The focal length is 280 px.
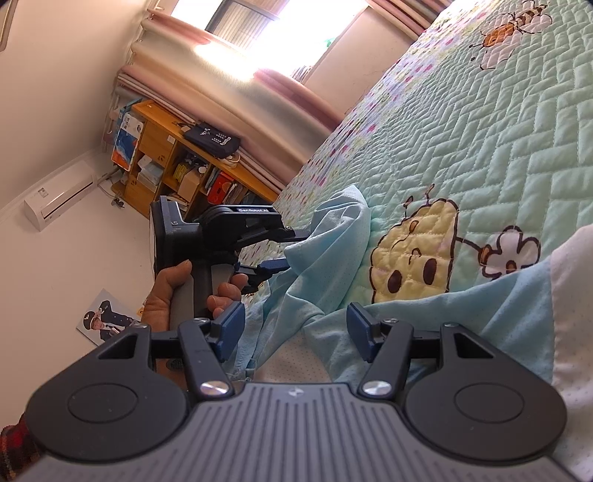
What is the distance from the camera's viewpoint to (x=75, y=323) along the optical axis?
1.42 metres

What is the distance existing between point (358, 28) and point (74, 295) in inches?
112.82

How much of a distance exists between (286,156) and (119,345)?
2.06 m

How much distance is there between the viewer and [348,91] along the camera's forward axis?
1824 millimetres

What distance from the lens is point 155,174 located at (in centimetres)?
207.8

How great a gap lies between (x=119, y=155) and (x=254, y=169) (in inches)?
50.60

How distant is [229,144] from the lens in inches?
78.34

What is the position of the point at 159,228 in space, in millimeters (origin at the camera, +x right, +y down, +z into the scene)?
(-131, -12, 237)

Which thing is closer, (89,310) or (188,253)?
(188,253)

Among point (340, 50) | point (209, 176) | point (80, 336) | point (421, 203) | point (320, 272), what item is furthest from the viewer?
point (209, 176)

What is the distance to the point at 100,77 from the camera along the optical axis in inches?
65.38

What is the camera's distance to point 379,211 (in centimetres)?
23.7

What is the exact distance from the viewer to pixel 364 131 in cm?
58.9

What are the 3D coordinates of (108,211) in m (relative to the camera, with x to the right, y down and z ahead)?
(-1.778, -0.282, 2.140)

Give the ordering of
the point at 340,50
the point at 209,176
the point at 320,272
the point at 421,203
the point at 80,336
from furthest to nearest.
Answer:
the point at 209,176 → the point at 340,50 → the point at 80,336 → the point at 320,272 → the point at 421,203

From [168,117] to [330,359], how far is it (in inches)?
93.99

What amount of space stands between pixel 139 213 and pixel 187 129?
990 mm

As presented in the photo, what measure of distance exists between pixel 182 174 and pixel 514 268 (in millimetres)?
2372

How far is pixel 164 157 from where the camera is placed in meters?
1.98

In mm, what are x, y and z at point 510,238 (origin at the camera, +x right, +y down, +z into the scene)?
(87, -1, 90)

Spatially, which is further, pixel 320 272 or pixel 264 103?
pixel 264 103

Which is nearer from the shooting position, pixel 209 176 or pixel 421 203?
pixel 421 203

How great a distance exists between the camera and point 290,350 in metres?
0.18
